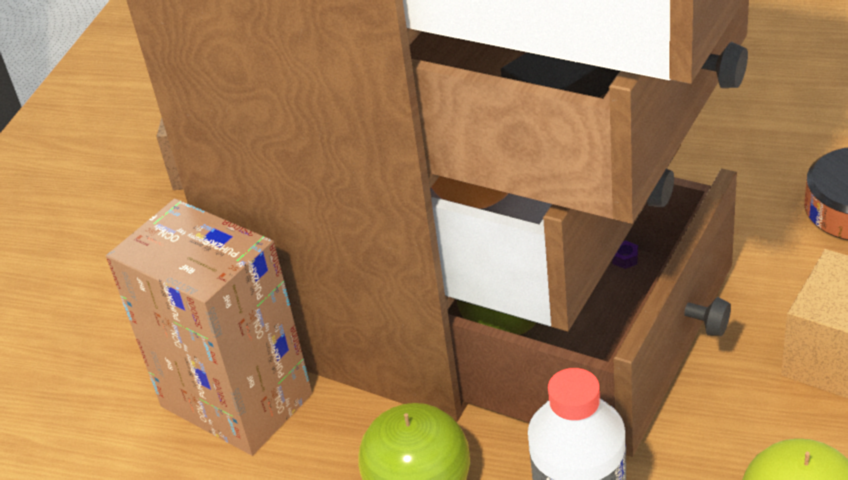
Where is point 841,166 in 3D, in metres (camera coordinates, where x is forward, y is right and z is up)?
(1.066, 0.333, 0.059)

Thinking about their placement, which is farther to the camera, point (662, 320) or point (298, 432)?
point (298, 432)

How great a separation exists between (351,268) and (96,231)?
1.171 ft

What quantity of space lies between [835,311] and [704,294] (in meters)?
0.100

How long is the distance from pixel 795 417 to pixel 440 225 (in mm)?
290

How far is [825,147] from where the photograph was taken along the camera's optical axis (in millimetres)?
1141

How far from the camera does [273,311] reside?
0.919 metres

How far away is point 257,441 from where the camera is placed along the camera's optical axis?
95.5 cm

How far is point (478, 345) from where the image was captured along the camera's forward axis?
912 millimetres

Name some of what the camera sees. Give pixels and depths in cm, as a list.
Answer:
- nut (628, 258): 103.5 cm

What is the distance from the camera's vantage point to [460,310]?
3.237ft

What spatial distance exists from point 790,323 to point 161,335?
0.433m

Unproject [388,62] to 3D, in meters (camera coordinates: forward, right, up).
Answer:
(0.761, -0.020, 0.101)

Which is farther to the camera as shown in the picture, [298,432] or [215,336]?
[298,432]

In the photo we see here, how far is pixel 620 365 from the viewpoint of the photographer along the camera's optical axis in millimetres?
850

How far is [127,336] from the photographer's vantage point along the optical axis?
106.4cm

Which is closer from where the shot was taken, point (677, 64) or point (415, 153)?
point (677, 64)

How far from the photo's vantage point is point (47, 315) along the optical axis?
43.06 inches
